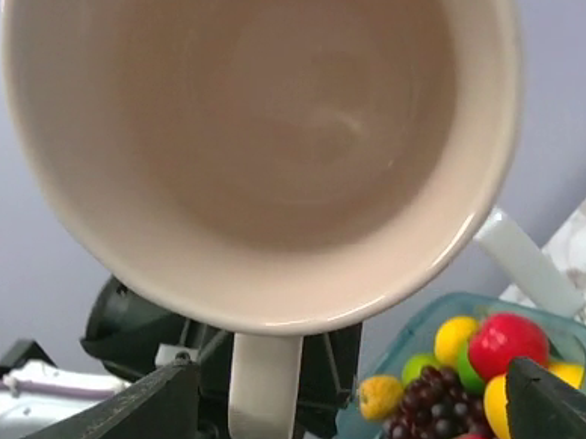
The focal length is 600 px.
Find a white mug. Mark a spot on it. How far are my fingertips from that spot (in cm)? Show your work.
Where the fingertips would meet: pixel (349, 374), depth ≈ 14.9 cm
White mug: pixel (268, 118), depth ≈ 14.6 cm
Forward = object depth − fingertip depth = 14.6 − 14.9 = -0.3 cm
Right of the fingertips ≈ -2.0 cm
Down from the fingertips ≈ -6.4 cm
Distance = √(forward² + right² + down²) = √((-0.3)² + (-2.0)² + (-6.4)²) = 6.7 cm
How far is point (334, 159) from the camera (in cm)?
14.9
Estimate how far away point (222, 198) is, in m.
0.14
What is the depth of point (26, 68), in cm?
9.9
